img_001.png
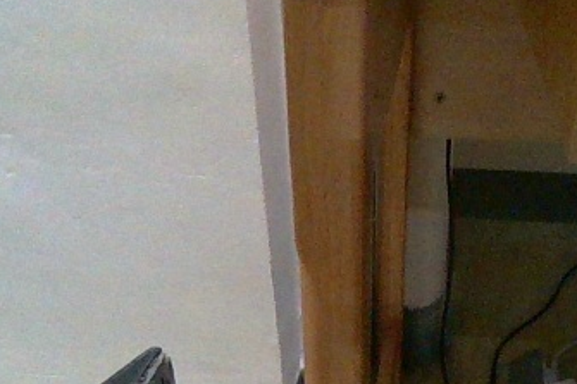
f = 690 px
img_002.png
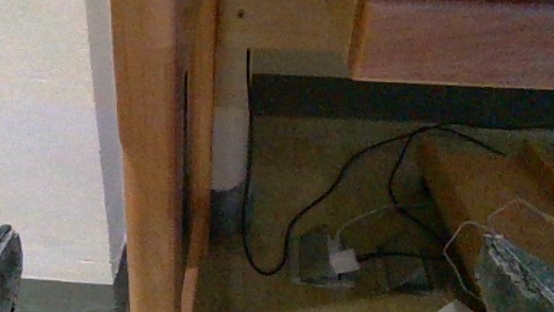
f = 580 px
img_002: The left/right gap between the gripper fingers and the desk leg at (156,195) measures 4 cm to the left.
